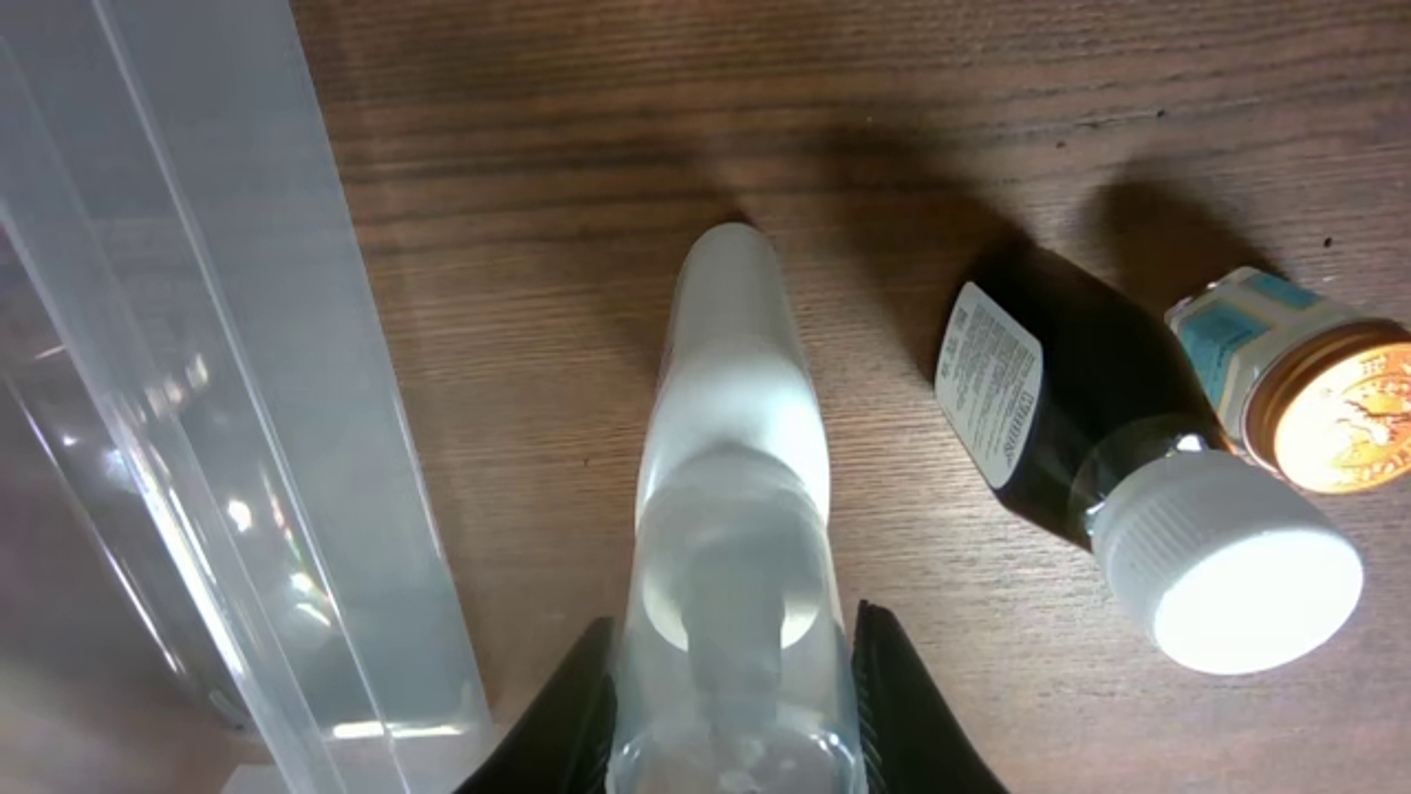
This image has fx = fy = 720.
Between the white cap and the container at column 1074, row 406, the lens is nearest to the white cap.
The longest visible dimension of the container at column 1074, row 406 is 10.5 cm.
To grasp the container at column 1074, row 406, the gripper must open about 3.5 cm.
